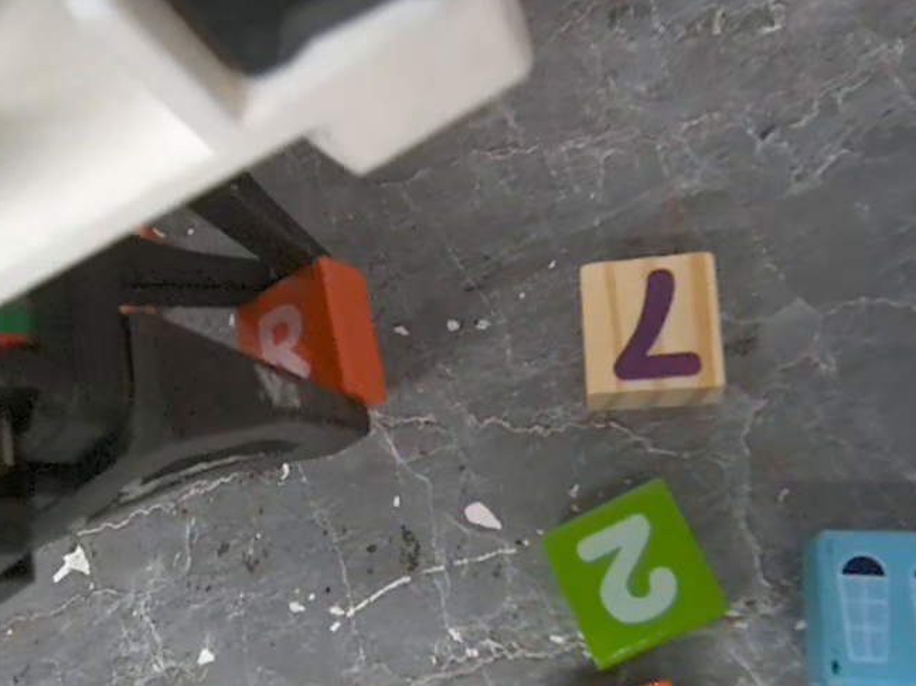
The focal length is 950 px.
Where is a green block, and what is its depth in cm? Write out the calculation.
Location: (630, 566)
Edge pixels: (571, 606), (697, 542)
Size in pixels = sqrt((697 - 571)^2 + (606 - 542)^2) = 141 px
Physical size: about 3.0 cm
Distance = focal length * physical size / size in pixels = 950 * 3.0 / 141 = 20.2 cm
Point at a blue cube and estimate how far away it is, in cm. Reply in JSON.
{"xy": [894, 589], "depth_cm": 18.6}
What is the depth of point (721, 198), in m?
0.233
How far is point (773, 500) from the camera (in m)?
0.213
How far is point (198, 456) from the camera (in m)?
0.158
